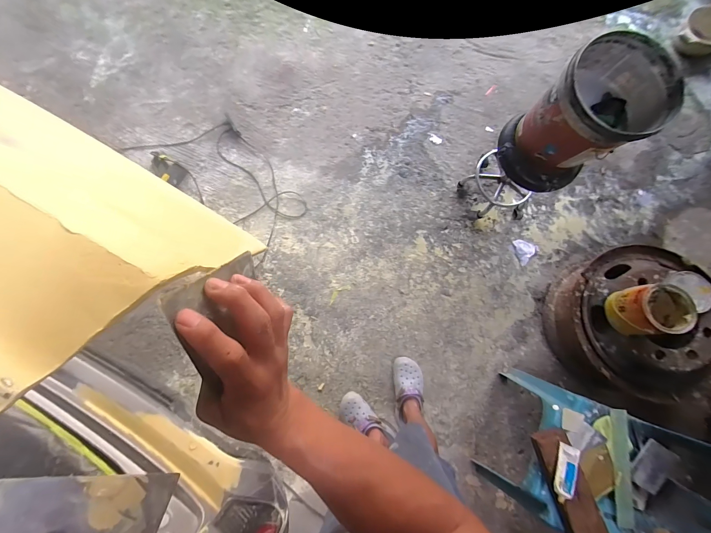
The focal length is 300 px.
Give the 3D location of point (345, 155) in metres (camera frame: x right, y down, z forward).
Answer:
(-0.052, -0.565, 1.539)

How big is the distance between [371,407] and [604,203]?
1.38 m

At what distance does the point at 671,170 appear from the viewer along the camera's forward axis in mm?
1380

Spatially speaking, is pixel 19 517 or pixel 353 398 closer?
pixel 19 517

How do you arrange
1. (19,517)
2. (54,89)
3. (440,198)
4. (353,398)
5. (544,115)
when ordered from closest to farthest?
(19,517) → (544,115) → (353,398) → (440,198) → (54,89)

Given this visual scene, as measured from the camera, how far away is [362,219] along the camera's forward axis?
1.48 metres

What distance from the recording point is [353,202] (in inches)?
59.02

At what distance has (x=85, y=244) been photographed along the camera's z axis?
0.624 feet

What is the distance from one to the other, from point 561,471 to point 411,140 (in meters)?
1.43

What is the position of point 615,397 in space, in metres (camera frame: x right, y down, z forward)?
(1.050, 0.530, 1.217)

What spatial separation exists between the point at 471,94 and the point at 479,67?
6.24 inches

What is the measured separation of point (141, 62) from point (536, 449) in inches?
99.43

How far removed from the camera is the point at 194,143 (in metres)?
1.54

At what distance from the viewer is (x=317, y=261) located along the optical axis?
146.9 cm

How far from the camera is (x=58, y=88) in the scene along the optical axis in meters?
1.70

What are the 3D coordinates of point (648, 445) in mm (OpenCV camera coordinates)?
(904, 553, 930)

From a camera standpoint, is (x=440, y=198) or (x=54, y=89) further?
(x=54, y=89)

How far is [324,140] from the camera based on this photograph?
1583 mm

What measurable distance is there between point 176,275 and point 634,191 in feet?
5.89

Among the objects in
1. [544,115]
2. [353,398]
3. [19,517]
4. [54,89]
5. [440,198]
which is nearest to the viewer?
[19,517]

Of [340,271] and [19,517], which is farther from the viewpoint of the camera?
[340,271]

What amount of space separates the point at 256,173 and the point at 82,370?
1095mm

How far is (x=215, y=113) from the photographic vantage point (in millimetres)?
1557
